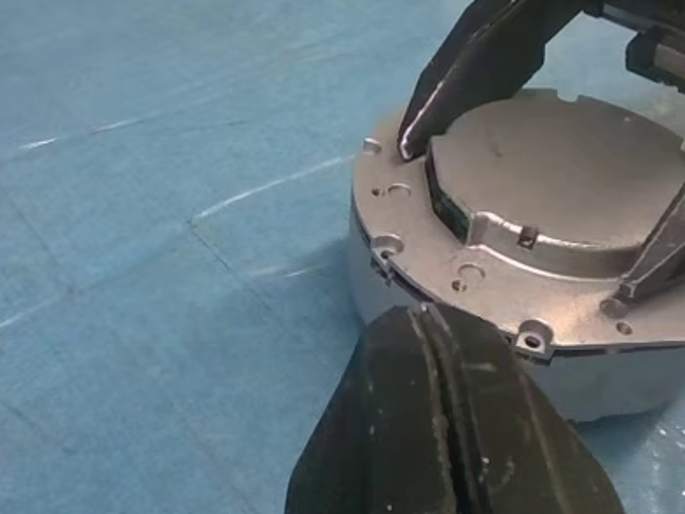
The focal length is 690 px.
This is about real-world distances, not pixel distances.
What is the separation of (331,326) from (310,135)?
3.49 inches

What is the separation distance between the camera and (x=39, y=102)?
0.252 m

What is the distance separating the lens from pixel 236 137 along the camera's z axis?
0.242 meters

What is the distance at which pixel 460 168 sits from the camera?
0.155 metres

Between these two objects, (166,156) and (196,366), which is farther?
(166,156)

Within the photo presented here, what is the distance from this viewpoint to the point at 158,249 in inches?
7.84

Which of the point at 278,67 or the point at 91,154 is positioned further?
the point at 278,67

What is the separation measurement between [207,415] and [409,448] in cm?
10.4

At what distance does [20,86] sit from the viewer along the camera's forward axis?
0.260 m

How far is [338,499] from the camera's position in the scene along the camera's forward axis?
0.065m

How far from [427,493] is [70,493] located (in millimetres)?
110

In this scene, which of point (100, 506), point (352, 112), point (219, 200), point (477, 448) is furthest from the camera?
point (352, 112)

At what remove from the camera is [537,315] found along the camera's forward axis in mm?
133

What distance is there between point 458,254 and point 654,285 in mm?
39

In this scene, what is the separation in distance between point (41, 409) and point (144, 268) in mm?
49

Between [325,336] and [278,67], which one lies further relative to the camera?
[278,67]

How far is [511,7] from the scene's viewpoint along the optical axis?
0.164 m

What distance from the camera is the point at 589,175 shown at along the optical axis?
0.154m

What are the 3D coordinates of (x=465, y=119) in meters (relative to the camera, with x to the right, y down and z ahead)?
(0.030, -0.033, 0.167)

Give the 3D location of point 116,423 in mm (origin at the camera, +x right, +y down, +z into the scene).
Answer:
(-52, 39, 157)

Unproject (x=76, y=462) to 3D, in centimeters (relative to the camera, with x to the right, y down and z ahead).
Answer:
(-5.9, 4.5, 15.0)

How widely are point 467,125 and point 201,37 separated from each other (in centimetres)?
16.8

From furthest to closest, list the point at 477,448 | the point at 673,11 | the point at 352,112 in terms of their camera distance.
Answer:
the point at 352,112, the point at 673,11, the point at 477,448
